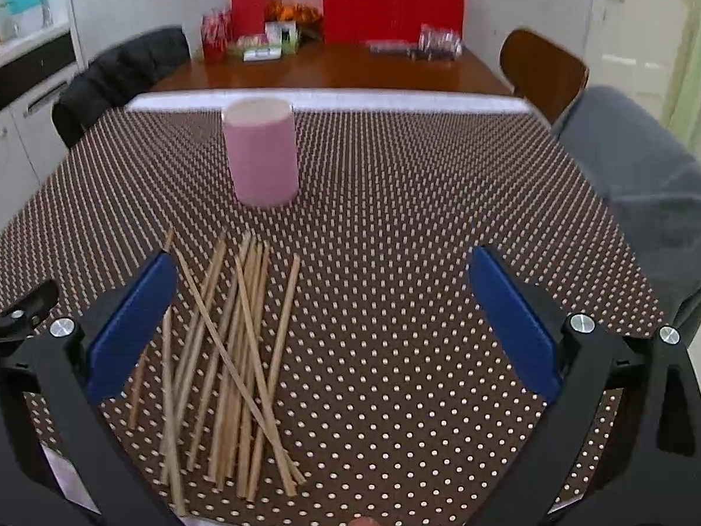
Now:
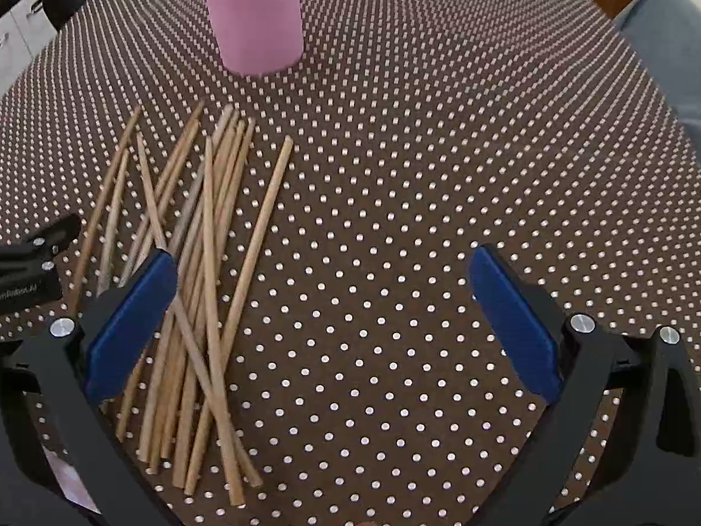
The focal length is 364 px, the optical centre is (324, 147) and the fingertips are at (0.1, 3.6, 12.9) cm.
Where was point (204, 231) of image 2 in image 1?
[245, 320]
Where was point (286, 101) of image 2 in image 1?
[291, 229]
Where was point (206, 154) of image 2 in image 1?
[236, 267]
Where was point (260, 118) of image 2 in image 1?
[273, 242]
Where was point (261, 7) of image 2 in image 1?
[268, 158]
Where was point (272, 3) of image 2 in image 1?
[277, 155]
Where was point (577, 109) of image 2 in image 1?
[522, 213]
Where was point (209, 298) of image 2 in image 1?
[255, 361]
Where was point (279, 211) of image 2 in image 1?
[296, 306]
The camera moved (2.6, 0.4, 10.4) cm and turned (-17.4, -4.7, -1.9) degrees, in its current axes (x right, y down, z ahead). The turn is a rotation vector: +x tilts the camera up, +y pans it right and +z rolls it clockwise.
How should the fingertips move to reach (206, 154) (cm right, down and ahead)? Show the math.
In image 1: (236, 267)
Lens distortion: small
Corrected for the turn = (236, 267) rotated by (17.4, 4.7, 1.9) degrees = (269, 149)
Shift in x = 269 - 206 = 63 px
Pixels from centre = 269 - 324 = -55 px
Depth = (focal length · move right - pixels from centre · move ahead) / shift = (364 · 2.6 - (-55) · 10.4) / 63 = (946.4 - (-572)) / 63 = 1518.4 / 63 = 24.1 cm
Right of the camera ≈ -8.1 cm
Down from the camera ≈ 0.5 cm
Offset = (right, down, depth) - fingertips = (-8.1, 0.5, 24.1) - (0.1, 3.6, 12.9) = (-8.2, -3.1, 11.2) cm
Between the fingers? no
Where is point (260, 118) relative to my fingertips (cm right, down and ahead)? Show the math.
In image 1: (273, 242)
Lens distortion: small
Corrected for the turn = (273, 242) rotated by (17.4, 4.7, 1.9) degrees = (303, 128)
Shift in x = 303 - 260 = 43 px
Pixels from centre = 303 - 324 = -21 px
Depth = (focal length · move right - pixels from centre · move ahead) / shift = (364 · 2.6 - (-21) · 10.4) / 43 = (946.4 - (-218.4)) / 43 = 1164.8 / 43 = 27.1 cm
Right of the camera = (x - centre x) · depth / focal length = (260 - 324) · 27.1 / 364 = -4.8 cm
Down from the camera = (y - centre y) · depth / focal length = (118 - 147) · 27.1 / 364 = -2.2 cm
Offset = (right, down, depth) - fingertips = (-4.8, -2.2, 27.1) - (0.1, 3.6, 12.9) = (-4.9, -5.8, 14.2) cm
Between the fingers? no
